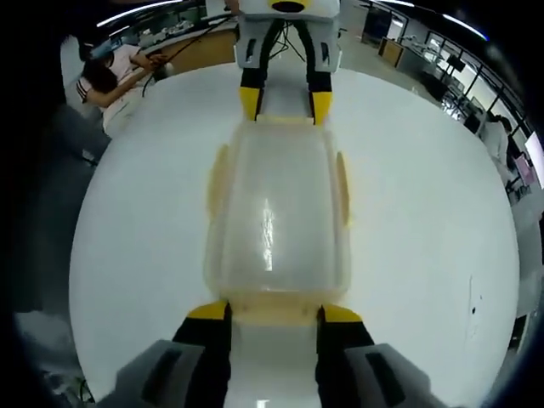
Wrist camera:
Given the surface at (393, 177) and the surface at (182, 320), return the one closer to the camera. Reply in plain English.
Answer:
The surface at (182, 320) is in front.
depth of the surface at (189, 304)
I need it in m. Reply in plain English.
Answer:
0.120 m from the camera.
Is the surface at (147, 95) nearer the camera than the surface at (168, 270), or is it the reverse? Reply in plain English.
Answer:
The surface at (168, 270), I think.
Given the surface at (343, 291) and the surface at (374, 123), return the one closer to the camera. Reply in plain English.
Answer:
Should be the surface at (343, 291).
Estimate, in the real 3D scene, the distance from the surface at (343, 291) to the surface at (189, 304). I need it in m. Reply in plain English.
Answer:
Best guess: 0.123 m.
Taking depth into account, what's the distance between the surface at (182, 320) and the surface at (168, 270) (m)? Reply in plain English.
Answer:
Around 0.043 m, point to point.
